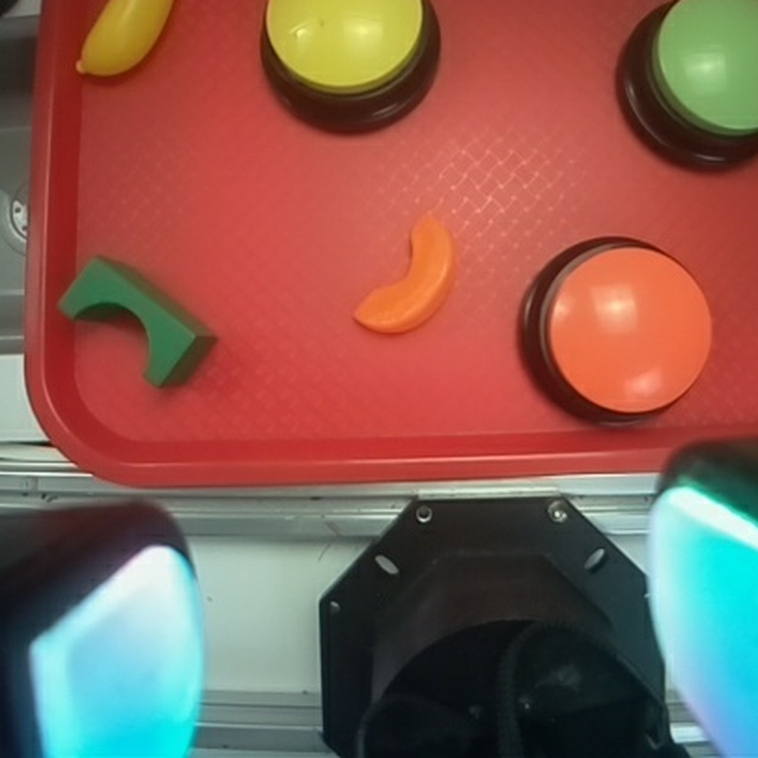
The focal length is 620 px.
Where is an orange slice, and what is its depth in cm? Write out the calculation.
Pixel: (413, 282)
Opposite edges: (379, 334), (449, 234)
Span in pixels = sqrt((449 - 379)**2 + (334 - 234)**2) = 122 px
Real span ~ 5.6 cm
Distance from the camera = focal length * real span / span in pixels = 620 * 5.6 / 122 = 28.5 cm
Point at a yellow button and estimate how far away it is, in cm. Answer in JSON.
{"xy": [350, 32], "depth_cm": 26.7}
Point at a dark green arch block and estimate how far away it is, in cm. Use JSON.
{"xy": [150, 305], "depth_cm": 26.0}
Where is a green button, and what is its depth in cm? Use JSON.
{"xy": [721, 73], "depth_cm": 27.4}
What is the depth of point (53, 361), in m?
0.28
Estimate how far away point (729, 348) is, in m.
0.30
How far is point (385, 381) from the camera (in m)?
0.29
